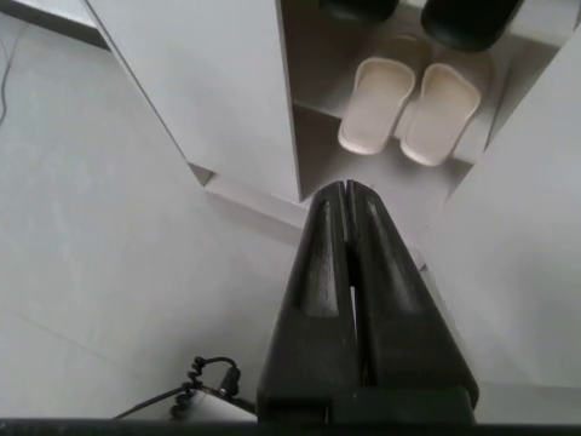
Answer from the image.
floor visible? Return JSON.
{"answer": true}

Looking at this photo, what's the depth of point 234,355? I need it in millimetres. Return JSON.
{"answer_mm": 909}

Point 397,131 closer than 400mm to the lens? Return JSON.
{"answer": false}

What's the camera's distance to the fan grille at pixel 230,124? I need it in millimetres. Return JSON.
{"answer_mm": null}

